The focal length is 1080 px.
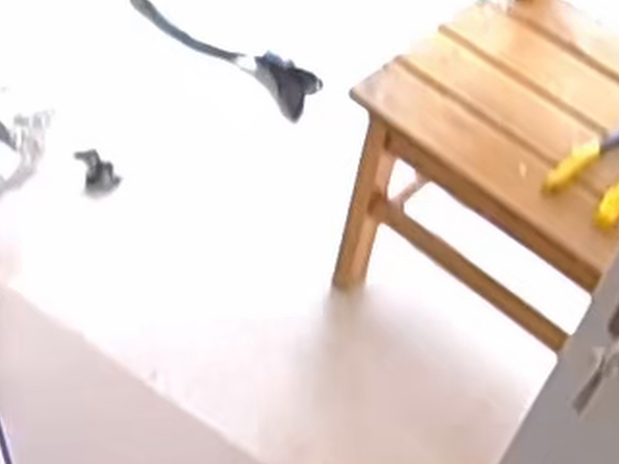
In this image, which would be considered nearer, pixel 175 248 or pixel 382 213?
pixel 382 213

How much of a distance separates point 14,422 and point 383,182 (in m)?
0.650

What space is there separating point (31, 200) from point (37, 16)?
1.542ft

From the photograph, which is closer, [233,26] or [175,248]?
[175,248]

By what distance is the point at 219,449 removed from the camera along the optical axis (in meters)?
1.537

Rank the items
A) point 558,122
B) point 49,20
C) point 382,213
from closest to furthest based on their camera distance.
1. point 558,122
2. point 382,213
3. point 49,20

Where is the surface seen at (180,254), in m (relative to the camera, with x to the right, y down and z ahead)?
(-0.218, 0.038, 1.826)

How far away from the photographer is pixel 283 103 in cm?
201.8

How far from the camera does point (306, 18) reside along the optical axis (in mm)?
2139

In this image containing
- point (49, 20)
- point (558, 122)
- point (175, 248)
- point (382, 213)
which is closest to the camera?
point (558, 122)

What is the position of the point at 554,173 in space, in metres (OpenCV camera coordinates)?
(0.315, -0.076, 1.413)

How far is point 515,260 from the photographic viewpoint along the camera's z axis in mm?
1555

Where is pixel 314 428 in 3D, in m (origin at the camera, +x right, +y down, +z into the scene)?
(0.007, 0.300, 1.656)

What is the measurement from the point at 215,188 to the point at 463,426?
58.9cm

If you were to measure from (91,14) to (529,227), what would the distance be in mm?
1114

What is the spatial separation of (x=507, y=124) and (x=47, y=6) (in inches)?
42.09

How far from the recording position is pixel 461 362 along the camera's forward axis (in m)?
1.762

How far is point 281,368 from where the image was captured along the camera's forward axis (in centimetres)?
170.8

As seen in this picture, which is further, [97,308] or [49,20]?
[49,20]

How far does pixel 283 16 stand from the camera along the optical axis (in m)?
2.149

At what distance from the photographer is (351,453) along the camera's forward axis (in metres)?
1.642

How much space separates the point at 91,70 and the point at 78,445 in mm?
819

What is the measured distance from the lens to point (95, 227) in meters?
1.822
